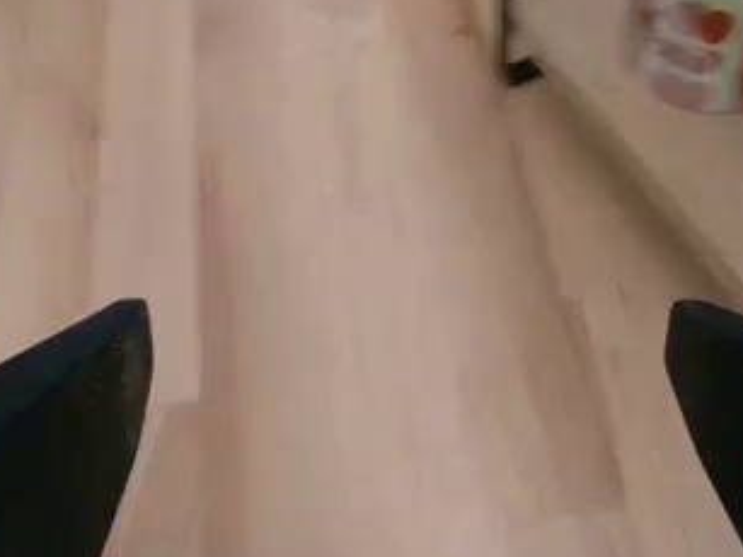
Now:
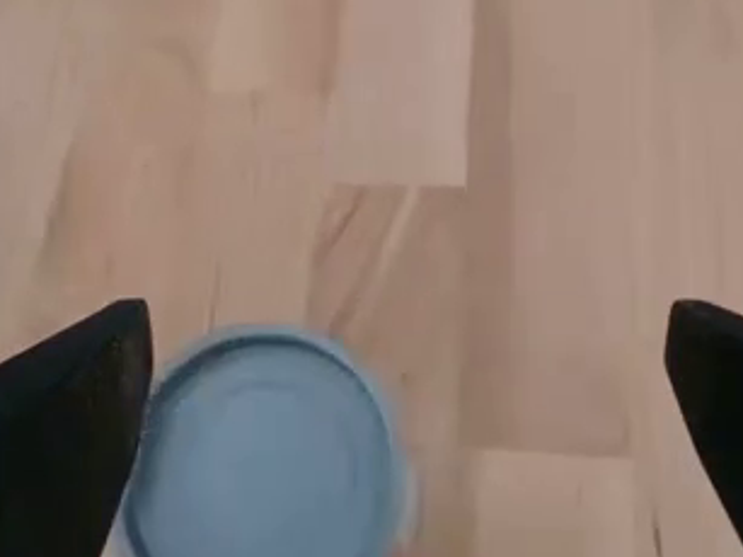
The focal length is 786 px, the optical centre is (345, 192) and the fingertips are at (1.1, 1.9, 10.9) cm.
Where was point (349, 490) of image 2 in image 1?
out of view
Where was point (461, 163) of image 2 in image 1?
[194, 377]
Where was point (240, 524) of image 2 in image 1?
out of view
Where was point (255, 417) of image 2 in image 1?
out of view
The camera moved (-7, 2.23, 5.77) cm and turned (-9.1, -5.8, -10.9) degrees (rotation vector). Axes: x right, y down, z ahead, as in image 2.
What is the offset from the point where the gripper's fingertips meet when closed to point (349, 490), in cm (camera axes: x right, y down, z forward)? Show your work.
In image 1: out of view, so can't triangulate
Estimated depth ≈ 15.8 cm
Right of the camera = (x - centre x) * depth / focal length = (349 - 345) * 15.8 / 786 = 0.1 cm
Down from the camera = (y - centre y) * depth / focal length = (490 - 192) * 15.8 / 786 = 6.0 cm
Offset = (right, down, depth) - fingertips = (0.1, 6.0, 15.8) - (1.1, 1.9, 10.9) = (-1.0, 4.1, 4.9) cm
Between the fingers? no
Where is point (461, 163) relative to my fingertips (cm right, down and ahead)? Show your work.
In image 1: (194, 377)
Lens distortion: small
With the camera's turn undone = (194, 377) rotated by (9.1, 5.8, 10.9) degrees = (258, 225)
Parallax in x = 258 - 461 = -203 px
Pixels from centre = 258 - 345 = -87 px
Depth = (focal length * move right - pixels from centre * move ahead) / parallax = (786 * (-7) - (-87) * 5.77) / (-203) = (-5502 - (-501.99)) / (-203) = -5000.01 / (-203) = 24.6 cm
Right of the camera = (x - centre x) * depth / focal length = (461 - 345) * 24.6 / 786 = 3.6 cm
Down from the camera = (y - centre y) * depth / focal length = (163 - 192) * 24.6 / 786 = -0.9 cm
Offset = (right, down, depth) - fingertips = (3.6, -0.9, 24.6) - (1.1, 1.9, 10.9) = (2.5, -2.8, 13.7) cm
Between the fingers? no
